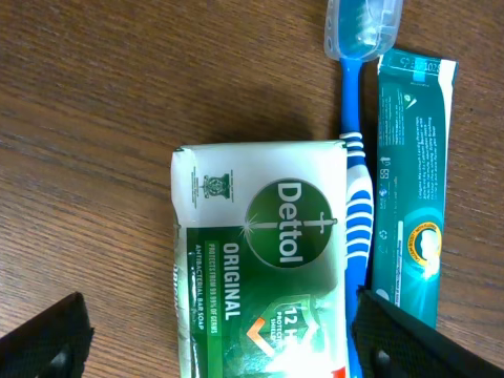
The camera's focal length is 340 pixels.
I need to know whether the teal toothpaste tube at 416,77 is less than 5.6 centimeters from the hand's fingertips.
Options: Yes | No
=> No
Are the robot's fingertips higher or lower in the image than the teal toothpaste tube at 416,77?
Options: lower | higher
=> lower
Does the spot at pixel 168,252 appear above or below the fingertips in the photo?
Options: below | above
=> above
